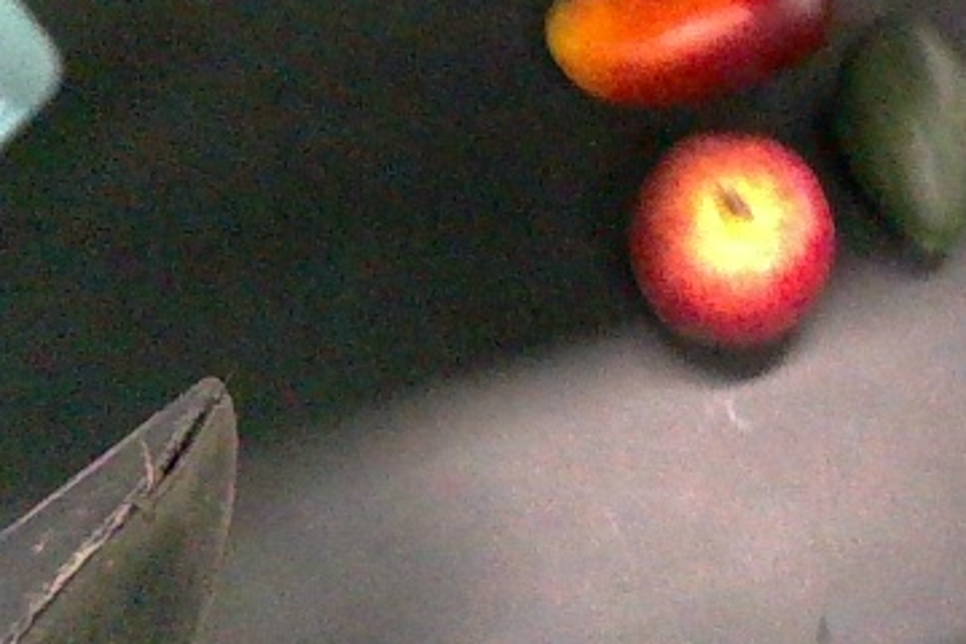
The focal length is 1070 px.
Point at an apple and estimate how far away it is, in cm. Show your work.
Position in the image: (731, 234)
Opposite edges: (732, 135), (732, 347)
Apparent span = 347 - 135 = 212 px
Actual span ≈ 8.0 cm
Depth = focal length · actual span / apparent span = 1070 · 8.0 / 212 = 40.4 cm
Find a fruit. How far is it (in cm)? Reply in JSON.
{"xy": [707, 20], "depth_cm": 45.1}
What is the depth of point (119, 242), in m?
0.464
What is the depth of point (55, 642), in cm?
7.1
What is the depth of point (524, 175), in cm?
47.0
